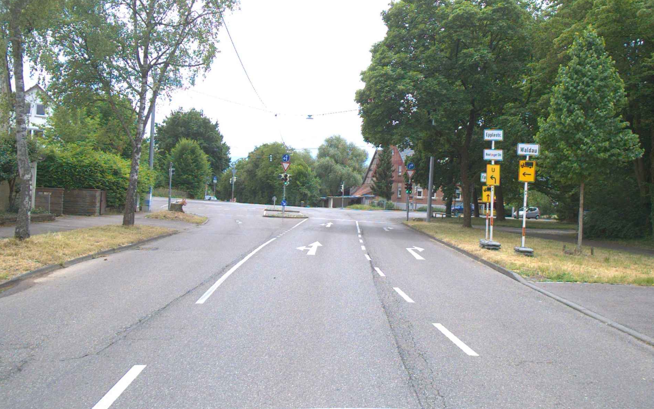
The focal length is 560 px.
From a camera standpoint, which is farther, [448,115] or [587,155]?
[448,115]

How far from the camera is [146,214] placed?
1244 inches

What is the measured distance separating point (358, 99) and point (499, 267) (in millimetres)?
20556

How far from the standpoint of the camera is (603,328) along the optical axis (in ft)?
24.0

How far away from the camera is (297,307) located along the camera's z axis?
804 centimetres

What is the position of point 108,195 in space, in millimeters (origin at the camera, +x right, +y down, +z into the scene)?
(-11131, -429, 28580)

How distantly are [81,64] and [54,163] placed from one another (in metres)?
11.2

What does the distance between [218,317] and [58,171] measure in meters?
22.2

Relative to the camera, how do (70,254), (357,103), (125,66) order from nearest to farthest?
(70,254) < (125,66) < (357,103)

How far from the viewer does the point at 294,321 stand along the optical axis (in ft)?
23.2

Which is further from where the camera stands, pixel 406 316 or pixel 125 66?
pixel 125 66

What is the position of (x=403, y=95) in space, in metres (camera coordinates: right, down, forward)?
(3.93, -5.31, 28.52)

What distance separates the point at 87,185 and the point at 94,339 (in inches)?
899

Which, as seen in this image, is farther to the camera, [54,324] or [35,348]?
[54,324]

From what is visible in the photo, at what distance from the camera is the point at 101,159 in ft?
92.8

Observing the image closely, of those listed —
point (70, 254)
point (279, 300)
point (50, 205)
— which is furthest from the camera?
point (50, 205)

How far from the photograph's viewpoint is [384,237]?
80.7ft

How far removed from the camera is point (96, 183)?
27.2m

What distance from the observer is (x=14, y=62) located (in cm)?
1278

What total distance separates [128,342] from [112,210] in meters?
25.2

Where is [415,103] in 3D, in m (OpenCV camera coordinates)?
(4.71, -5.13, 29.75)

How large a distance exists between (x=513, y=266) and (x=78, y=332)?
10.0 metres

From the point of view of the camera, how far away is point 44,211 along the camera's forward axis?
21482 mm
